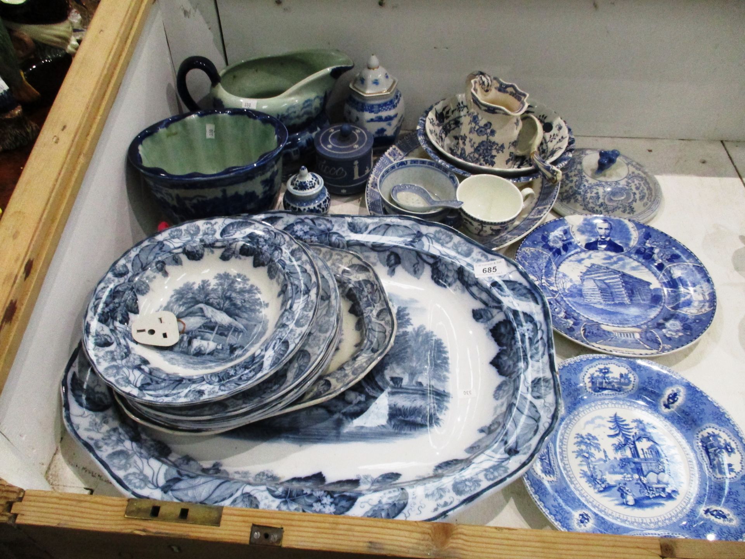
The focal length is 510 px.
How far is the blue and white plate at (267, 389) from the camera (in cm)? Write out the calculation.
Opposite edges: (133, 414), (325, 262)
Physical size parallel to the image plane ≈ 29.0 cm
Size in pixels = sqrt((325 - 133)^2 + (414 - 262)^2) = 245 px
Depth = focal length * physical size / size in pixels = 510 * 29.0 / 245 = 60.4 cm
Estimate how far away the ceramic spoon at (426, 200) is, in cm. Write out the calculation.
Opposite edges: (393, 186), (459, 208)
Physical size parallel to the image plane ≈ 14.1 cm
Size in pixels = sqrt((459 - 393)^2 + (208 - 186)^2) = 70 px
Depth = focal length * physical size / size in pixels = 510 * 14.1 / 70 = 102.7 cm
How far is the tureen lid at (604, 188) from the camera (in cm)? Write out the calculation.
Opposite edges: (560, 182), (661, 191)
Physical size parallel to the image plane ≈ 21.0 cm
Size in pixels = sqrt((661 - 560)^2 + (191 - 182)^2) = 101 px
Depth = focal length * physical size / size in pixels = 510 * 21.0 / 101 = 106.0 cm
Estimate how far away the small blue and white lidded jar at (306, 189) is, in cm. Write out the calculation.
Opposite edges: (283, 197), (330, 197)
Physical size parallel to the image plane ≈ 8.5 cm
Size in pixels = 330 - 283 = 47 px
Depth = focal length * physical size / size in pixels = 510 * 8.5 / 47 = 92.2 cm
